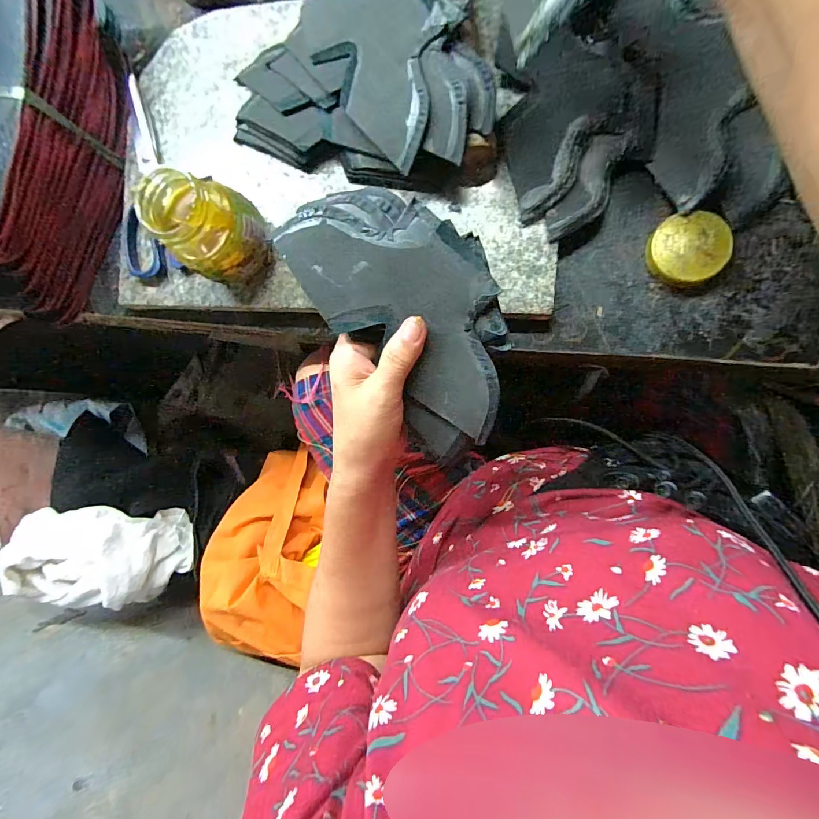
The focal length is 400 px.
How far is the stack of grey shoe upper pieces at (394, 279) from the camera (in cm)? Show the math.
Edge pixels: (301, 206), (486, 440)
True size ≈ 19.7 cm
Size in pixels = √((486 − 301)² + (440 − 206)²) = 298 px
Distance = focal length × true size / size in pixels = 400 × 19.7 / 298 = 26.4 cm
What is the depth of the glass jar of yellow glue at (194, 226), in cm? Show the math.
Edge pixels: (134, 195), (271, 255)
True size ≈ 11.7 cm
Size in pixels = √((271 − 134)² + (255 − 195)²) = 150 px
Distance = focal length × true size / size in pixels = 400 × 11.7 / 150 = 31.2 cm
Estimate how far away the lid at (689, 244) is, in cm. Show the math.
Edge pixels: (645, 248), (733, 248)
True size ≈ 6.7 cm
Size in pixels = 733 − 645 = 88 px
Distance = focal length × true size / size in pixels = 400 × 6.7 / 88 = 30.5 cm
